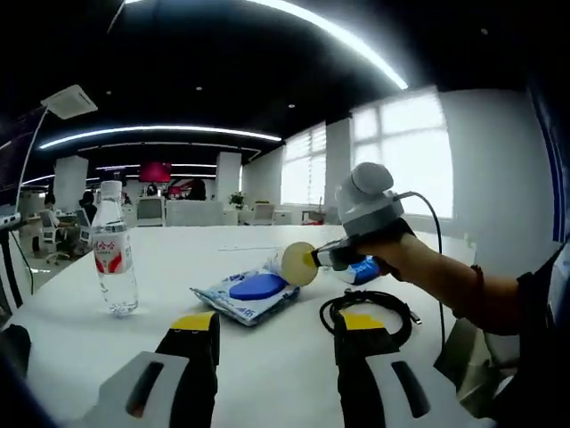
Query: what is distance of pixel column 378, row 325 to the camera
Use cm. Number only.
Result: 8.3
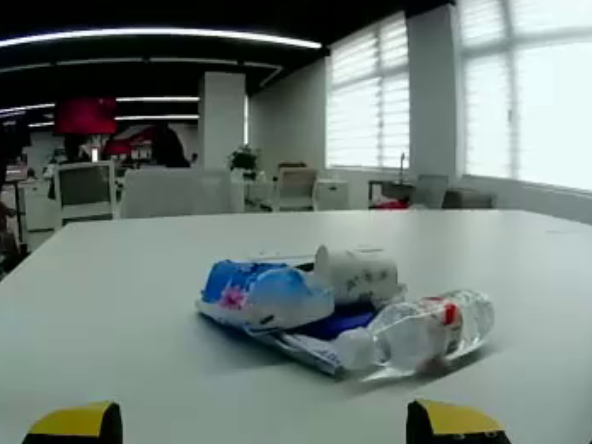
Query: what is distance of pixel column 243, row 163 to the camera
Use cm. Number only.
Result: 418.8
